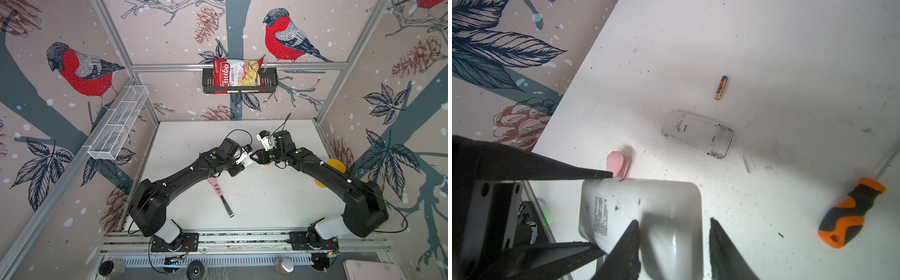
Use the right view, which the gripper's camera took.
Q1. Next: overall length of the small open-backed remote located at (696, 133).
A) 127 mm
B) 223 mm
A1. A) 127 mm

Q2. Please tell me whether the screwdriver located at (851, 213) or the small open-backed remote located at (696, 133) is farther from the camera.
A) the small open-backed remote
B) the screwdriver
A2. A) the small open-backed remote

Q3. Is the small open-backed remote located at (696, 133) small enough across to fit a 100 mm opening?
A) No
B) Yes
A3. B) Yes

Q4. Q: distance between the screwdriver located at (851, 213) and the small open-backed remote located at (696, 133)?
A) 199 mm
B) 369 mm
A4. A) 199 mm

